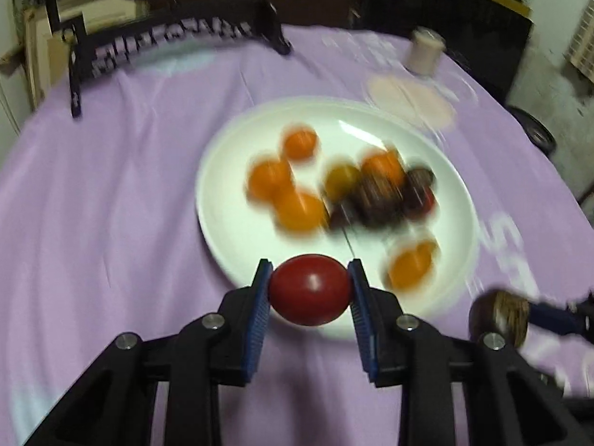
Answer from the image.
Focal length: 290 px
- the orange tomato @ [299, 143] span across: 3 cm
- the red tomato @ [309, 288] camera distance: 10 cm
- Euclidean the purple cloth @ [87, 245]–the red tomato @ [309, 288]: 22 cm
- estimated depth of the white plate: 23 cm
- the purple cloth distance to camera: 20 cm
